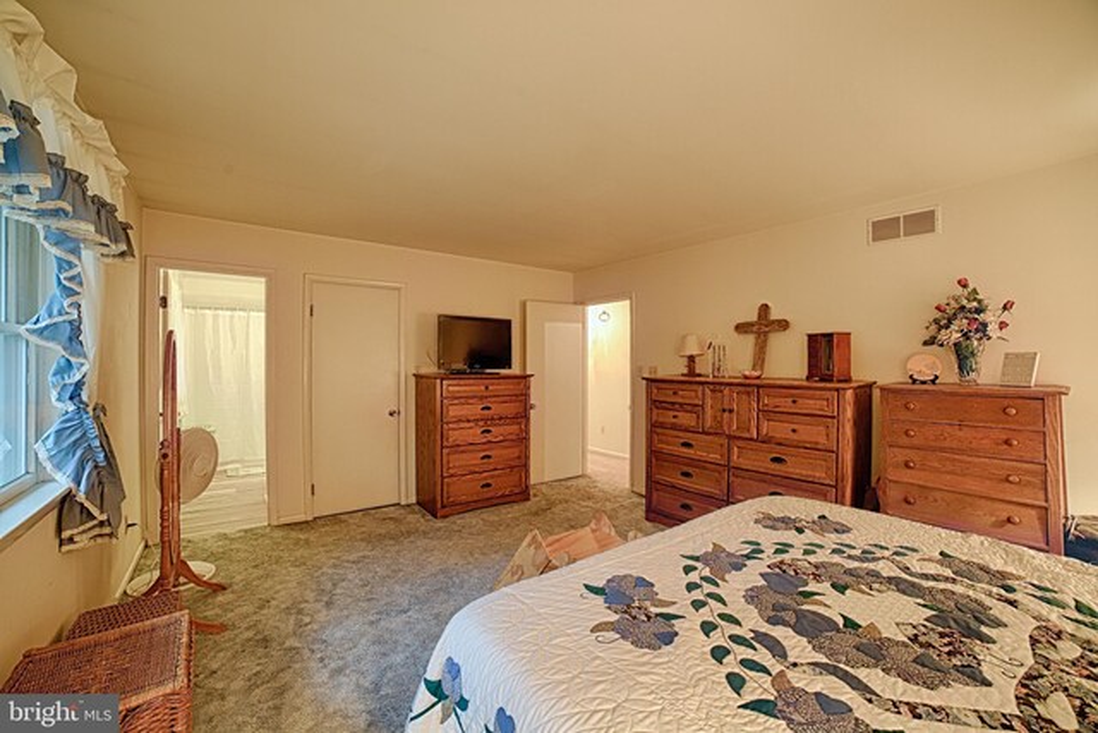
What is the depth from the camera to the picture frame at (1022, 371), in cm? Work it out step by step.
Edges: (1000, 369), (1037, 369)
Real span across the line of sight ≈ 19.4 cm
Span in the image = 1037 - 1000 = 37 px
Focal length ≈ 460 px
Distance from the camera = focal length * real span / span in the image = 460 * 19.4 / 37 = 241.2 cm
